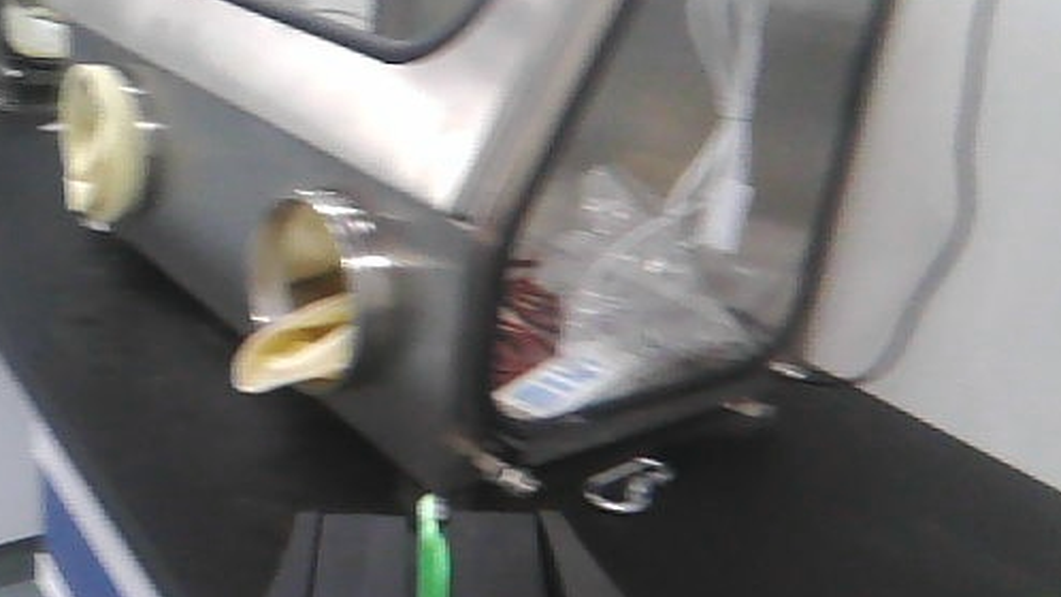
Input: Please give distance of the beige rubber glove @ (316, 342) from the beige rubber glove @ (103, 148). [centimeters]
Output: 34.8 cm
